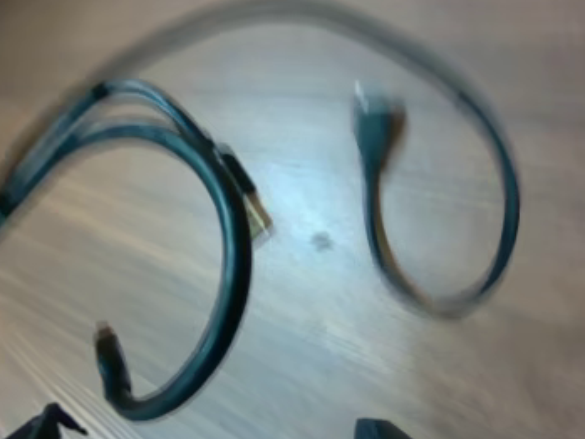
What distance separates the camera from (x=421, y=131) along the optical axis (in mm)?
345

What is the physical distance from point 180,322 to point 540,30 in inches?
11.55

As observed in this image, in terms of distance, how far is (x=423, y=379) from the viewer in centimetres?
30.2

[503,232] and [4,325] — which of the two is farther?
[4,325]

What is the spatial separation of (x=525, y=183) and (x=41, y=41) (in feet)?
1.866

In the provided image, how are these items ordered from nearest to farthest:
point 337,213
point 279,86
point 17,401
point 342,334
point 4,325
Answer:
point 342,334 < point 337,213 < point 279,86 < point 17,401 < point 4,325

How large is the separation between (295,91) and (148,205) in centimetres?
15.4

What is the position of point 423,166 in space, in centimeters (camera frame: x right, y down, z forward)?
(7.6, -3.1, 33.8)

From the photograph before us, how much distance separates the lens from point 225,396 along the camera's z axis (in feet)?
1.179

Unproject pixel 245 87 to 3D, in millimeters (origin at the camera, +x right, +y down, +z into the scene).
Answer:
(-38, -103, 430)

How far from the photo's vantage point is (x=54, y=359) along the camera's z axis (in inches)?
18.05

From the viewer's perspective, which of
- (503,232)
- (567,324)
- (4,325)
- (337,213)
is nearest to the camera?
(567,324)

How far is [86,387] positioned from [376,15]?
361 millimetres

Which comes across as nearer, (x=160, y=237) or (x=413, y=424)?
(x=413, y=424)

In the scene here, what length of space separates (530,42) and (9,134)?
1.783 feet

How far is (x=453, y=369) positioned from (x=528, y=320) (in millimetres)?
44

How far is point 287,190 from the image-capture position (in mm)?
382

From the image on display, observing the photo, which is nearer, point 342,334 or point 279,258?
point 342,334

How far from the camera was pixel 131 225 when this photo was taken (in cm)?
45.4

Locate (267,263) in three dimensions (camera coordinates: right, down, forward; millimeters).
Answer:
(-18, 31, 373)

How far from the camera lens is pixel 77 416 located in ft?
1.390

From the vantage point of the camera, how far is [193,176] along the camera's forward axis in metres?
0.432

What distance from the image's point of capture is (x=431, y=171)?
0.334m
